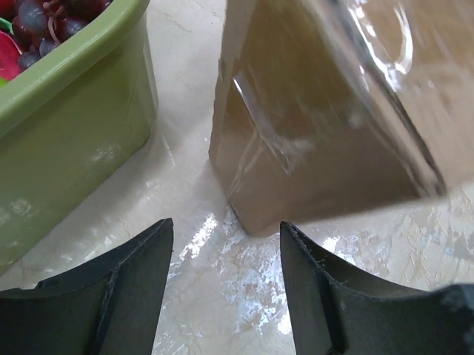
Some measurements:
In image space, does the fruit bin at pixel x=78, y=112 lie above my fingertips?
Yes.
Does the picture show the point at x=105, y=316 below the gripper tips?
Yes.
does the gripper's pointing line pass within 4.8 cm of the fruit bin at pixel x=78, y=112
No.
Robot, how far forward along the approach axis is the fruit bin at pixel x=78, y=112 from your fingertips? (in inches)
About 1.9 in.
